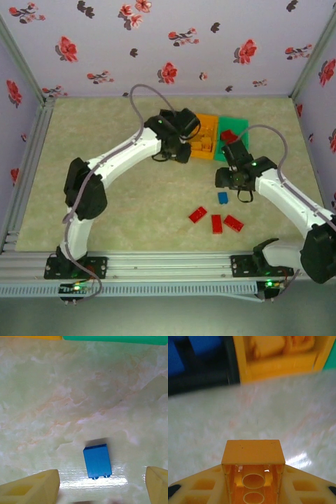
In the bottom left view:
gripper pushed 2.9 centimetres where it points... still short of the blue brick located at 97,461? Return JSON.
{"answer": true}
